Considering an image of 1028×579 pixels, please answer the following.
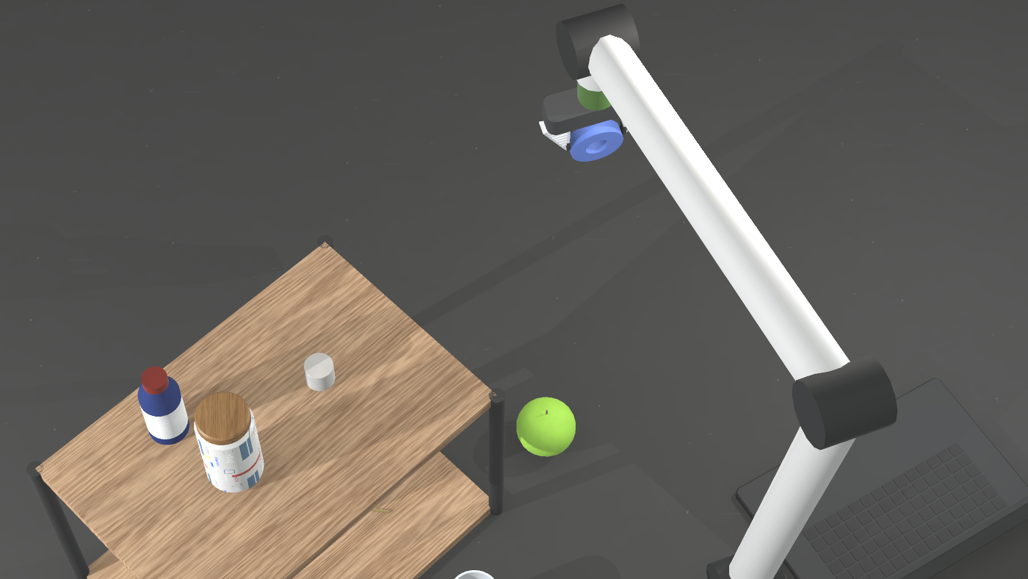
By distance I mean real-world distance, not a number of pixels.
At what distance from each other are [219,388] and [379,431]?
8.12 inches

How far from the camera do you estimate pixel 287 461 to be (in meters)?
2.242

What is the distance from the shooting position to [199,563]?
217.1 cm

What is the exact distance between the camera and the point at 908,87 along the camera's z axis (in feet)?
9.703

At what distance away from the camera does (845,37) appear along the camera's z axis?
301.0 cm

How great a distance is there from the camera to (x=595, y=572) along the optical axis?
2515 millimetres

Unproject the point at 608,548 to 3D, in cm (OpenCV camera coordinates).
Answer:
(12.7, 34.8, 253.4)

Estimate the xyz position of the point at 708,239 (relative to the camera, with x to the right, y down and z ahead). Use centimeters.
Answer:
(20.8, -5.4, 201.4)

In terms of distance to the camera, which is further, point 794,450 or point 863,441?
point 863,441

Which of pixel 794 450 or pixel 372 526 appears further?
pixel 372 526

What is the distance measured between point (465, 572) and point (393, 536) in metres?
0.140

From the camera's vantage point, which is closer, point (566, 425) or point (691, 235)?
point (566, 425)

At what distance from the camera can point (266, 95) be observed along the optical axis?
115.46 inches

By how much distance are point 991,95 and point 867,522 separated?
788 millimetres

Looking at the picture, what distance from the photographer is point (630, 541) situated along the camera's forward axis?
2.540 metres

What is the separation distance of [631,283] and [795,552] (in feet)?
1.568

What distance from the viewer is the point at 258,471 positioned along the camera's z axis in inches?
86.87
